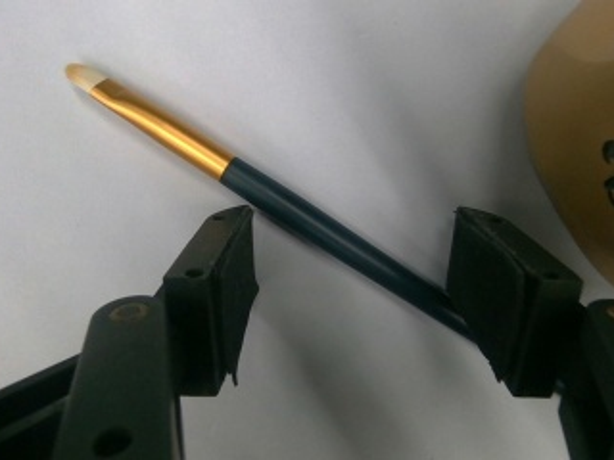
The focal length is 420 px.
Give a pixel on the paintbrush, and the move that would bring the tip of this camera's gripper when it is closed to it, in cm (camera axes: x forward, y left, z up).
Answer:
[298, 206], offset (-0.9, 1.4, 1.2)

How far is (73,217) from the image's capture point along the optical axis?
0.351 feet

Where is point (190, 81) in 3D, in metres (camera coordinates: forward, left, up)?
(0.102, 0.028, 0.036)

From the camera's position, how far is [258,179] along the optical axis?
102 mm

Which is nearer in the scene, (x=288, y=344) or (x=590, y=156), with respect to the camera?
(x=590, y=156)

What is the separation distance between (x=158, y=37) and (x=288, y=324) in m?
0.078

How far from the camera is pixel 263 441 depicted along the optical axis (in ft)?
0.375

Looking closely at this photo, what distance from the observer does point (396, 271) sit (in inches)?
4.17

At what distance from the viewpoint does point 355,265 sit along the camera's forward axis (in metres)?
0.106

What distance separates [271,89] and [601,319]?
83 millimetres

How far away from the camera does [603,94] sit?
0.228ft

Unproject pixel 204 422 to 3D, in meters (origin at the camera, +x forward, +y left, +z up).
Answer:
(0.114, 0.028, -0.052)

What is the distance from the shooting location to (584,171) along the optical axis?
3.10 inches

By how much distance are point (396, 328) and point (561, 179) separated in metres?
0.053

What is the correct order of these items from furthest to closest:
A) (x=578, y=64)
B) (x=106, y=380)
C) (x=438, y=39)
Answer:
(x=438, y=39) > (x=578, y=64) > (x=106, y=380)

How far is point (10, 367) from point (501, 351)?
121 millimetres

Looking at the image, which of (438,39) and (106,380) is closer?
(106,380)

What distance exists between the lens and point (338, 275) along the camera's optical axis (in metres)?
0.108
